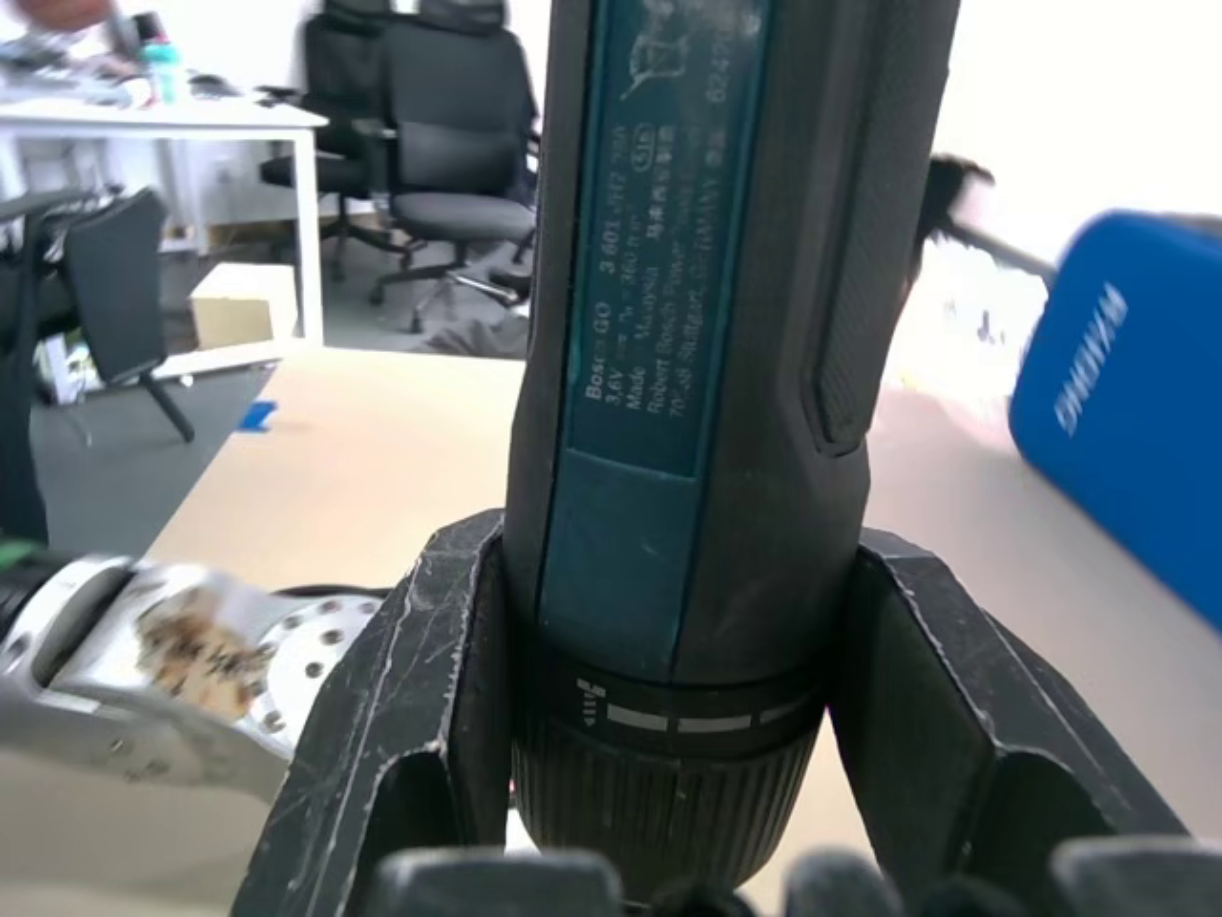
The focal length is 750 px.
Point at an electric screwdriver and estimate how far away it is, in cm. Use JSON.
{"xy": [736, 144], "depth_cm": 5.7}
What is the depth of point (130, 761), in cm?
21.8
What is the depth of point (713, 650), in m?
0.070
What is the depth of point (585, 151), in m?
0.061
